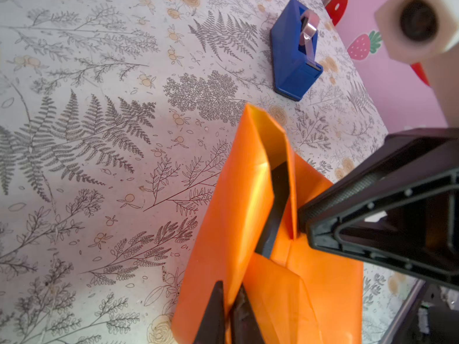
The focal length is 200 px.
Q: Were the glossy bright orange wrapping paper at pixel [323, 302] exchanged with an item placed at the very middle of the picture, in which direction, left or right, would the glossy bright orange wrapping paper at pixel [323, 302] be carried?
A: Left
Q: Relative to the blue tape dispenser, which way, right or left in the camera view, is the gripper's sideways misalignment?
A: Left
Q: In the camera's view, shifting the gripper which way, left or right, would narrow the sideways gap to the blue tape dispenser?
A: Right
